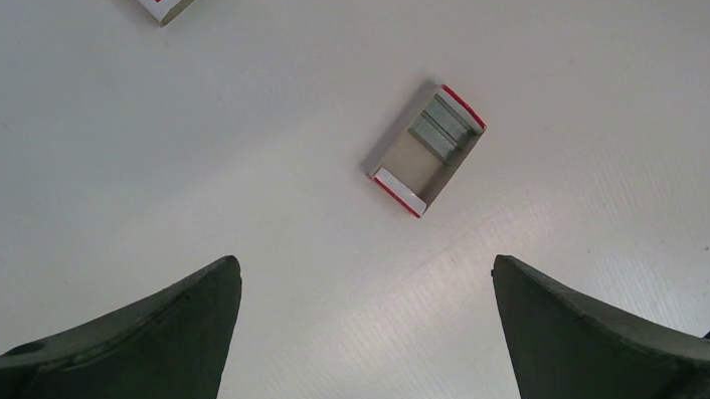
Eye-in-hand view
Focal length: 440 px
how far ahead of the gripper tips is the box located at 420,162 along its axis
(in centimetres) 10.3 cm
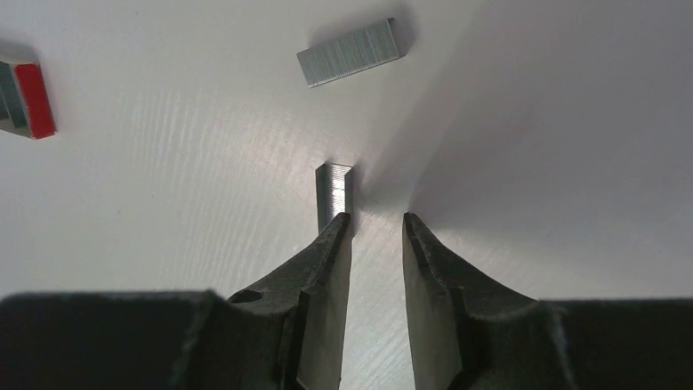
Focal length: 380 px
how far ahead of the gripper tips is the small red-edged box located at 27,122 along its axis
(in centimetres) 6.2 cm
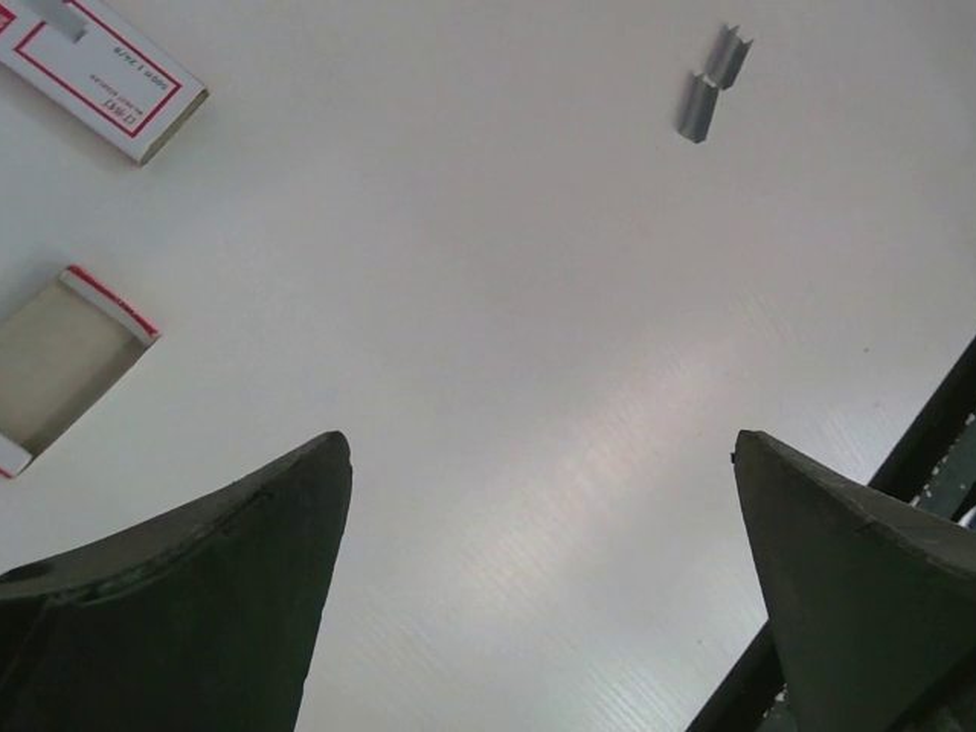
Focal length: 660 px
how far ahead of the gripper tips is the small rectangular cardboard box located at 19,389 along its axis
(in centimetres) 6.0 cm
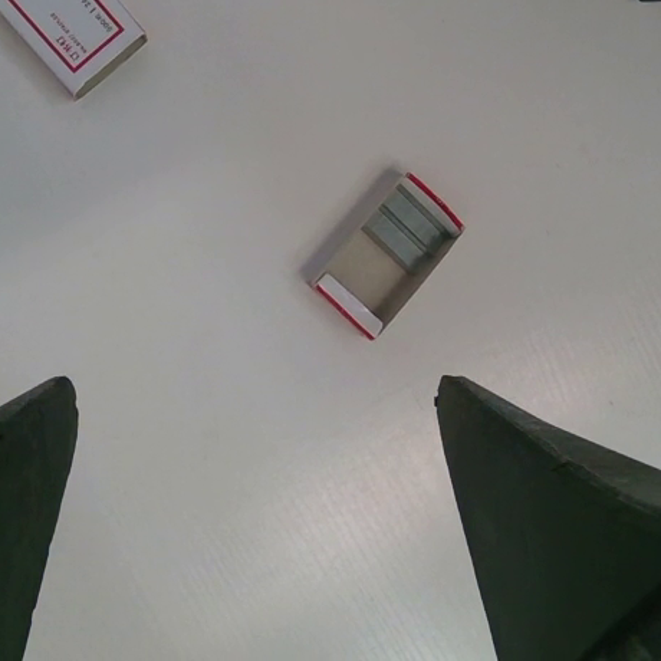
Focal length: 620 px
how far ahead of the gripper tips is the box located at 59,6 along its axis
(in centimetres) 16.6 cm
